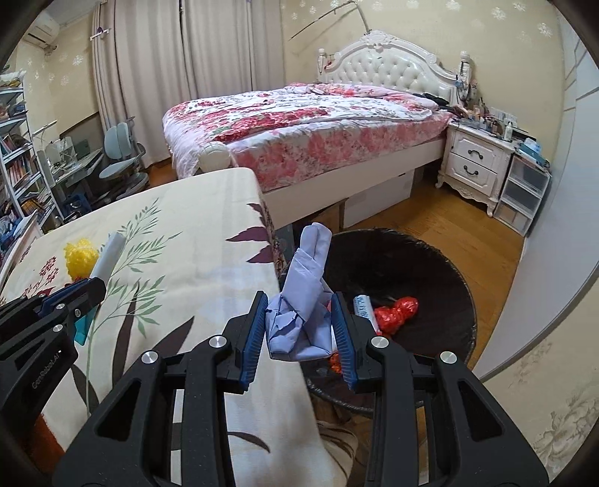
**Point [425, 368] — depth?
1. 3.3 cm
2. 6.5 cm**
2.

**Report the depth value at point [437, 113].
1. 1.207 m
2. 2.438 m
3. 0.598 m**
1.

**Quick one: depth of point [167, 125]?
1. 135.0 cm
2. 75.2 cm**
1.

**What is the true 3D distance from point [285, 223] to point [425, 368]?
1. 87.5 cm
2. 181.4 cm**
1.

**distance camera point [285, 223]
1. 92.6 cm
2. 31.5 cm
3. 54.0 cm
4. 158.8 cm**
1.

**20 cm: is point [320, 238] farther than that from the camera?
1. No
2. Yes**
1.

